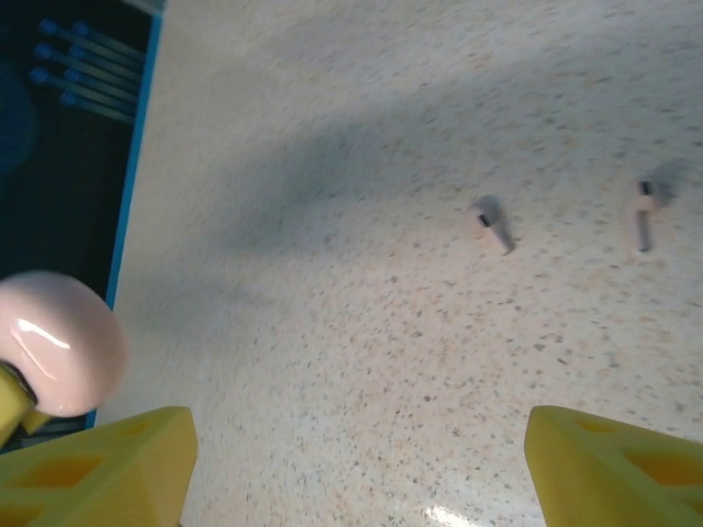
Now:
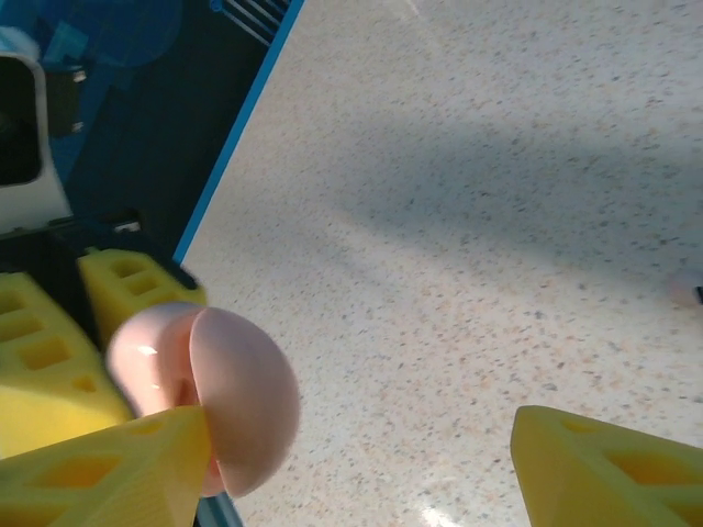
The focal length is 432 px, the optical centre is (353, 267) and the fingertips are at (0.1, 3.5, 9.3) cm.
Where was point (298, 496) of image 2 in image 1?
[260, 519]
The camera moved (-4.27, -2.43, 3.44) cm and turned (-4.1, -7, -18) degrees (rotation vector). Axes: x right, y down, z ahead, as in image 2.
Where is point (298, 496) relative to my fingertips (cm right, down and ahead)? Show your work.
Same point in image 1: (260, 519)
Lens distortion: small
Corrected for the turn = (260, 519) rotated by (4.1, 7, 18) degrees = (252, 443)
Shift in y = 443 − 496 = -53 px
Pixels from centre = 443 − 267 = 176 px
Depth = (focal length × move down − pixels from centre × move ahead) / shift = (432 × (-2.43) − 176 × 3.44) / (-53) = (-1049.76 − 605.44) / (-53) = -1655.2 / (-53) = 31.2 cm
Right of the camera ≈ -4.0 cm
Down from the camera ≈ 16.7 cm
Offset = (right, down, depth) − fingertips = (-4.0, 16.7, 31.2) − (0.1, 3.5, 9.3) = (-4.1, 13.2, 21.9) cm
Is that point where the fingertips would close? no
